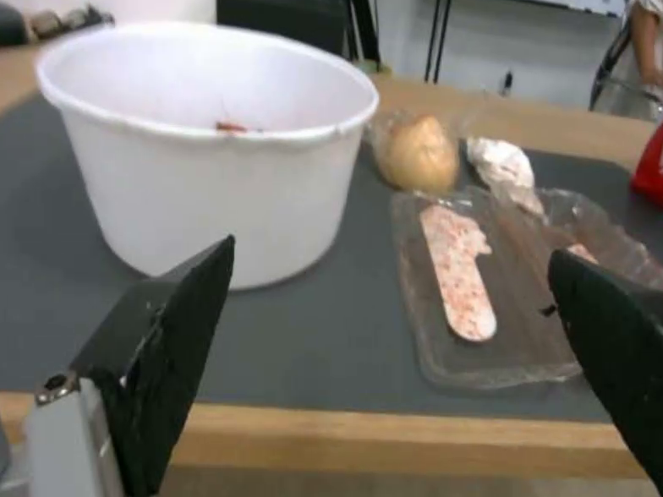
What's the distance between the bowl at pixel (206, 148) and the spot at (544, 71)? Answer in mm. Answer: 3285
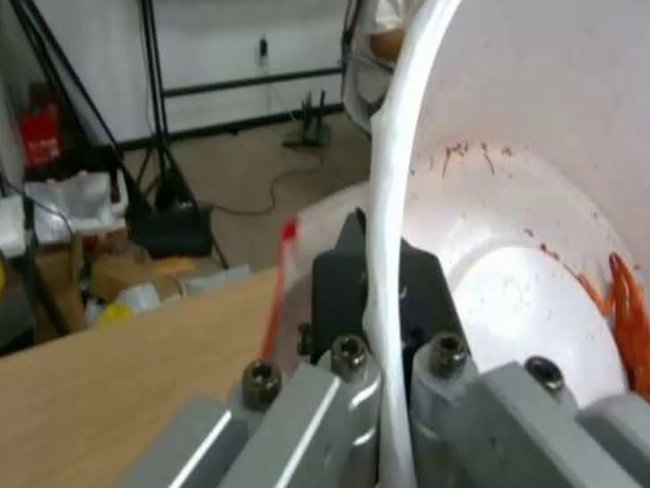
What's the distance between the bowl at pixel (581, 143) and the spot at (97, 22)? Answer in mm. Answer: 2578
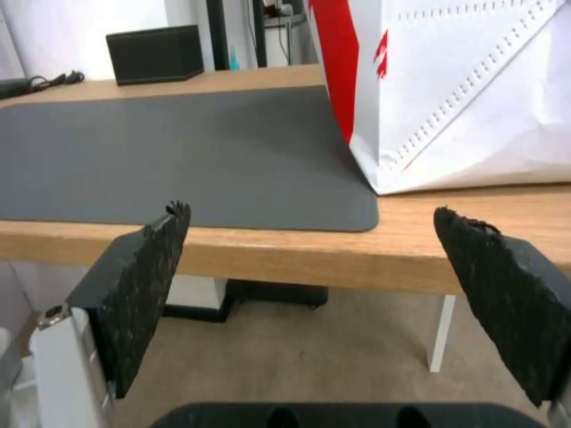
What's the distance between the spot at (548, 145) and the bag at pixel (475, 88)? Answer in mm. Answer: 60
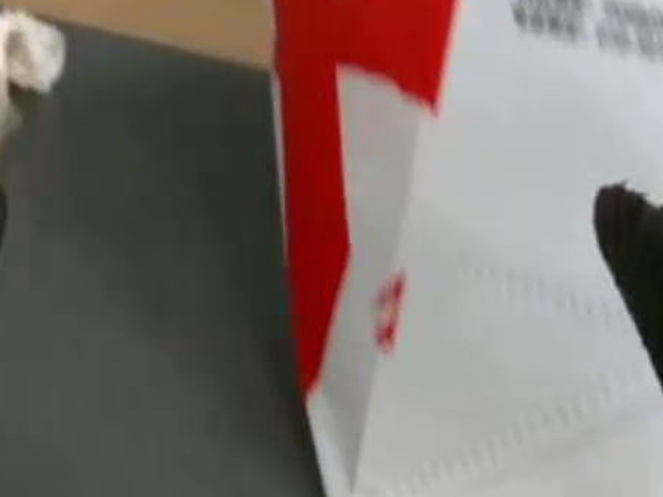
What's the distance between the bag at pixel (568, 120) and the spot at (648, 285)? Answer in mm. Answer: 116
